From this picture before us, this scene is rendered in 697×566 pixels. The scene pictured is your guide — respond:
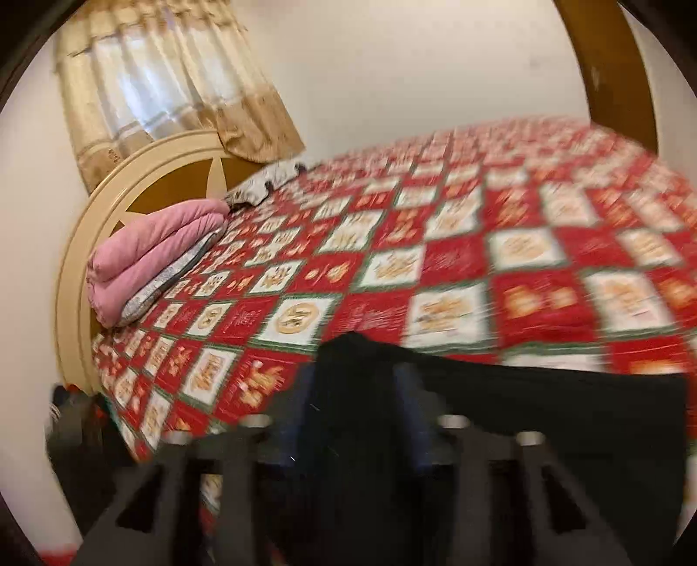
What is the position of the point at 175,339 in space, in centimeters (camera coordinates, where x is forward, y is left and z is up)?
(39.4, 30.7, -7.0)

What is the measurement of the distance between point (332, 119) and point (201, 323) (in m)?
2.132

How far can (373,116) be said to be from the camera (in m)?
1.779

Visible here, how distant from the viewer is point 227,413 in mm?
234

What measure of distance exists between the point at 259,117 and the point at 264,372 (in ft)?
5.826

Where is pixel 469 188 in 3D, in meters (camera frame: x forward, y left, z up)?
(0.439, -0.225, 0.210)

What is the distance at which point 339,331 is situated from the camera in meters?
0.274

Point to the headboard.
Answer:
(113, 200)

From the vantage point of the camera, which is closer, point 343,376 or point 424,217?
point 343,376

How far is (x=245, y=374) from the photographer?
0.267 metres

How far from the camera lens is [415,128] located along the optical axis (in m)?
1.767

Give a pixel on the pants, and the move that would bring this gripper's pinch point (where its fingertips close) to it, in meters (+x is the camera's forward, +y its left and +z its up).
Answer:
(544, 418), offset (-0.022, -0.105, -0.029)

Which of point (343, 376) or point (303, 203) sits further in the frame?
point (303, 203)

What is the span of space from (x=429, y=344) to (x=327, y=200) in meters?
0.535

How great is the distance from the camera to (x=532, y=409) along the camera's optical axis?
4.56 inches

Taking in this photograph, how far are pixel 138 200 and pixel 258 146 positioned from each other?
0.860 meters

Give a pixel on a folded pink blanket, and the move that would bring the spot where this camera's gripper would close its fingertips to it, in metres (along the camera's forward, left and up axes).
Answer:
[147,257], offset (0.484, 0.594, 0.159)

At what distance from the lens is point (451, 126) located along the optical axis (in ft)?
5.494

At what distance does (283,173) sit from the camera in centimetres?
120.4

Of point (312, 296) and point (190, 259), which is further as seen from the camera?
point (190, 259)
